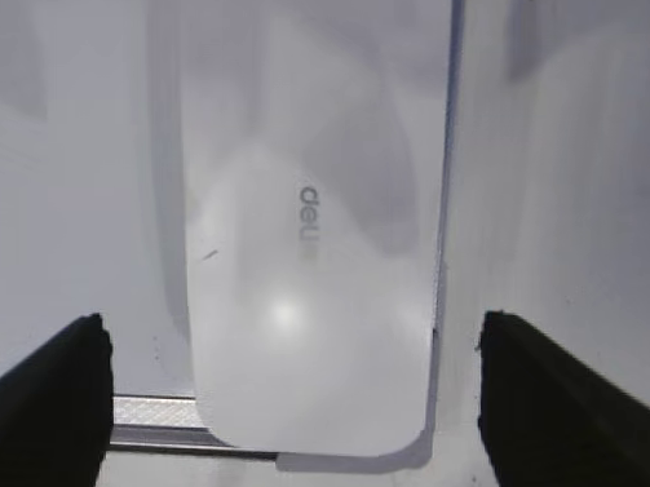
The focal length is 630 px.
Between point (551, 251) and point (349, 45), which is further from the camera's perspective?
point (551, 251)

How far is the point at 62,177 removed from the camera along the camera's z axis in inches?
7.67

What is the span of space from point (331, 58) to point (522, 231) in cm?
8.5

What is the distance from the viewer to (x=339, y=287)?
0.173 meters

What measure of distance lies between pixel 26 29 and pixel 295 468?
16.8cm

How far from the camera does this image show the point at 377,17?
157 millimetres

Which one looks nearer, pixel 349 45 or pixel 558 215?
pixel 349 45

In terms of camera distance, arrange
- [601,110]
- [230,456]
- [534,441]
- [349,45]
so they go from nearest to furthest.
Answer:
[534,441], [349,45], [601,110], [230,456]

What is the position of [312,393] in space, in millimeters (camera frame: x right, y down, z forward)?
(-4, 43, 183)

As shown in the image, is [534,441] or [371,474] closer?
[534,441]

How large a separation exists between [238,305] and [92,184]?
0.064 metres

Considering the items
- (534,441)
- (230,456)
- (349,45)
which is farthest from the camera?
(230,456)

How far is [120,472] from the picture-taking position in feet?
0.752

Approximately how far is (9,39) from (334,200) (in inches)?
4.26

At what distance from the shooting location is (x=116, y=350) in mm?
212

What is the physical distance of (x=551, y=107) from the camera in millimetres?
189

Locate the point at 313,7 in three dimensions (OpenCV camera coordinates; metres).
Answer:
(-0.003, -0.059, 0.157)

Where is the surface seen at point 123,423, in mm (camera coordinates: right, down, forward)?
(-69, 62, 218)

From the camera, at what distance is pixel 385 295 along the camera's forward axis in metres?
0.173

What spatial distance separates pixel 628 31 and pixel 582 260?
69 mm

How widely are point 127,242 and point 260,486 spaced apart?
0.100 metres

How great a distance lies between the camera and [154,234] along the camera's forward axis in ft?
0.657

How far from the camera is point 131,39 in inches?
7.18
